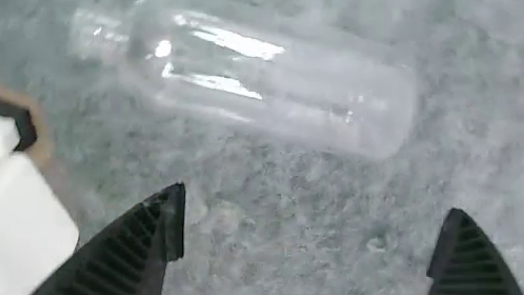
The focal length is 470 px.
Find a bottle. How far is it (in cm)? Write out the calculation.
Pixel: (204, 56)
Endpoints: (73, 20), (413, 115)
Size in pixels = sqrt((413 - 73)^2 + (115 - 20)^2) = 353 px
Real size ≈ 14.2 cm
Depth = focal length * real size / size in pixels = 470 * 14.2 / 353 = 18.9 cm
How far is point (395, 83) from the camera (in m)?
0.196
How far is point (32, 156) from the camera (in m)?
0.194
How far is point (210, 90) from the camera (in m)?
0.190
